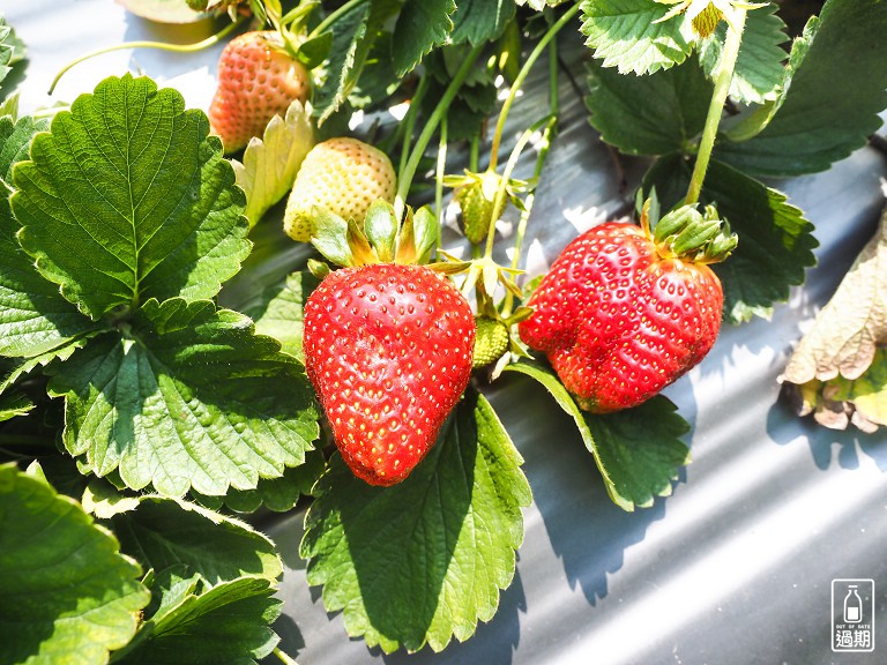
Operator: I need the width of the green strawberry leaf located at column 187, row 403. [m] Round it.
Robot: about 0.05 metres
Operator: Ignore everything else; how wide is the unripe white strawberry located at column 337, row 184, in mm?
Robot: about 26 millimetres
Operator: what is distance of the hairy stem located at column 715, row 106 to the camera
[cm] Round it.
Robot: about 23 centimetres
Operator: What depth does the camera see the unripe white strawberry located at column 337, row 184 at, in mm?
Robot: about 242 millimetres
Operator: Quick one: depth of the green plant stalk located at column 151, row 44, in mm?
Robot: about 268 millimetres
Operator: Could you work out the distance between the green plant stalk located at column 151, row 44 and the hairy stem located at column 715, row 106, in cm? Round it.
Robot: about 13 centimetres
